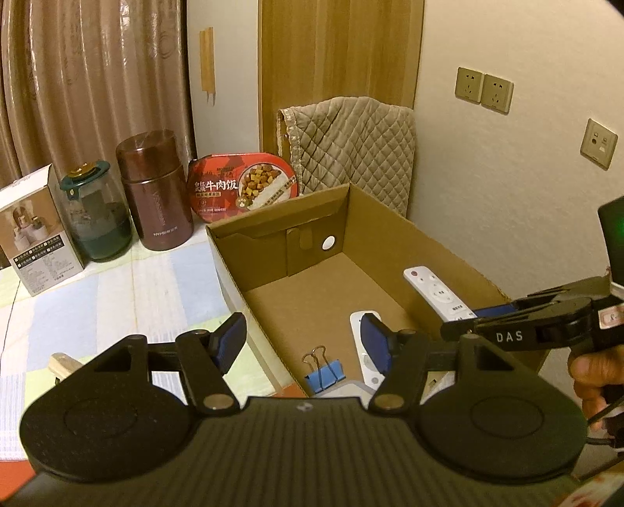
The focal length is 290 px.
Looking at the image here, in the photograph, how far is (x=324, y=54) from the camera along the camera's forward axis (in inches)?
21.51

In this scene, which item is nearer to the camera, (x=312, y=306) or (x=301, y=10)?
(x=312, y=306)

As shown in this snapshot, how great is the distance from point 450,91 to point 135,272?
87.3 centimetres

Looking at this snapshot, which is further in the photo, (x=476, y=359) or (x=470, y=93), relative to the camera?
(x=470, y=93)

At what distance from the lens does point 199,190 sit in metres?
0.510

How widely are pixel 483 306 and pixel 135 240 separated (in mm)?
571

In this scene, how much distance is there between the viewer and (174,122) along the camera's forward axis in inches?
46.56

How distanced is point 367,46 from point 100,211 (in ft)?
2.262

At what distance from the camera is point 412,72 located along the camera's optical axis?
0.699 m

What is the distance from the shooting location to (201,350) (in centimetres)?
8.5

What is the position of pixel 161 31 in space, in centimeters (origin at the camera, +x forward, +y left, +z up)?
(89.6, 62.6, 95.4)

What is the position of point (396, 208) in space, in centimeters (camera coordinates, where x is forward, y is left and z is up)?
(83.3, -27.4, 11.8)

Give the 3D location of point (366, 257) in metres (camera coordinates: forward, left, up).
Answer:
(0.431, -0.094, -0.014)

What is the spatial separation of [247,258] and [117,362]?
0.304 m

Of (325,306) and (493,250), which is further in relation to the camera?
(493,250)

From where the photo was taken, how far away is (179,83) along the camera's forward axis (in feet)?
3.484

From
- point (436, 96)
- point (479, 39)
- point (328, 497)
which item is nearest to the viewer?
point (328, 497)

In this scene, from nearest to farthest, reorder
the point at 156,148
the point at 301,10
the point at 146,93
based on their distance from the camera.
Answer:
the point at 156,148 < the point at 301,10 < the point at 146,93

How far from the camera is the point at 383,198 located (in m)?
0.793

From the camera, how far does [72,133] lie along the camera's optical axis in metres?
0.926

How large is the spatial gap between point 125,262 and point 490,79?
914 mm

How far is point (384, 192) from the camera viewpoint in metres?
0.786

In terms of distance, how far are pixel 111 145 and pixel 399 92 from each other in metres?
1.197
